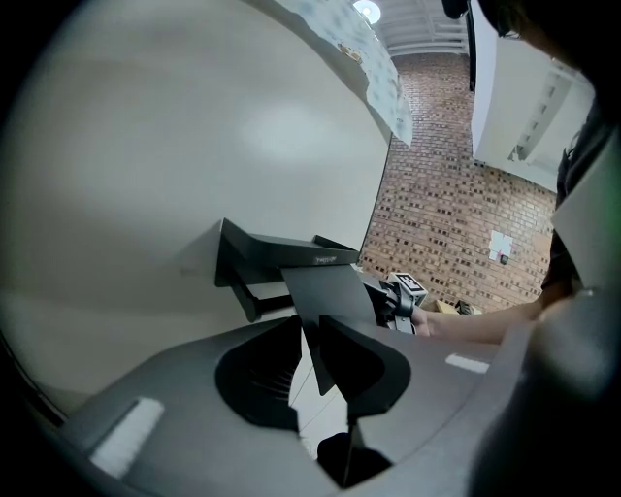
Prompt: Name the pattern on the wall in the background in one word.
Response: Brick

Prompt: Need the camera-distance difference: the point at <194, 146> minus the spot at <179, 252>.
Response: Approximately -0.9 inches.

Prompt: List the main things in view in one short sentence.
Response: A black gripper, a black shelf-like object on a large pale surface, a patterned cloth, a person's arm and a brick wall are in view.

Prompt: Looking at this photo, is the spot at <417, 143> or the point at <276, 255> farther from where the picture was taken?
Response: The spot at <417, 143>.

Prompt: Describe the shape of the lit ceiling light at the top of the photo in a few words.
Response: Round or oval

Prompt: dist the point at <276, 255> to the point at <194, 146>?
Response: Approximately 5.9 inches.

